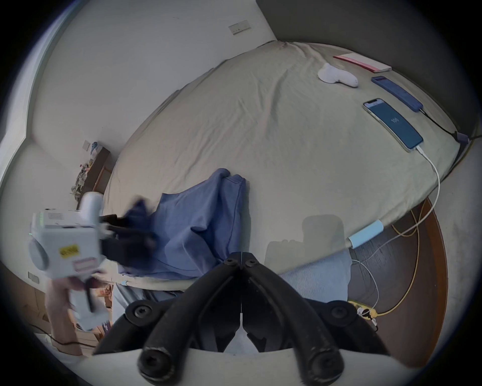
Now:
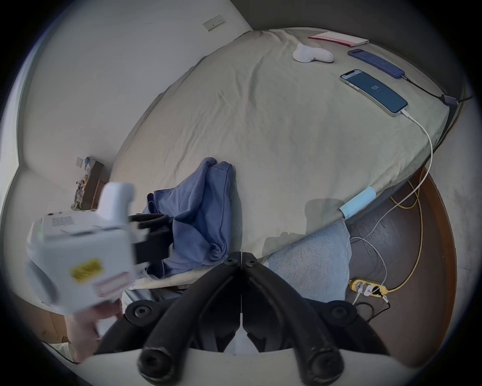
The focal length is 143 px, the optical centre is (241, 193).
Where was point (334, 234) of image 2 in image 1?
[338, 260]
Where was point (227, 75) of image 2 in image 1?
[248, 83]
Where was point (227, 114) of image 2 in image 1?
[246, 125]
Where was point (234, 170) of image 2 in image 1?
[248, 186]
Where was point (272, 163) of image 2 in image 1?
[288, 185]
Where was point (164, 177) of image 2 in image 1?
[173, 178]
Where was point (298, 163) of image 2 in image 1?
[314, 188]
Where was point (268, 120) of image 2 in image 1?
[288, 139]
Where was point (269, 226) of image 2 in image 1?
[279, 247]
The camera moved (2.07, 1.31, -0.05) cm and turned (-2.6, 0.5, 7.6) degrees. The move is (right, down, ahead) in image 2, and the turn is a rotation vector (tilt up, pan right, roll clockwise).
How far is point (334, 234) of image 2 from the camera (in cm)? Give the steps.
Match in image 1: (338, 260)
Lens distortion: too large to triangulate
Depth by eye ≈ 15.2 cm
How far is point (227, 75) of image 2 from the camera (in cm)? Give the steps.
Match in image 1: (248, 83)
Lens distortion: too large to triangulate
Depth by eye ≈ 41.8 cm
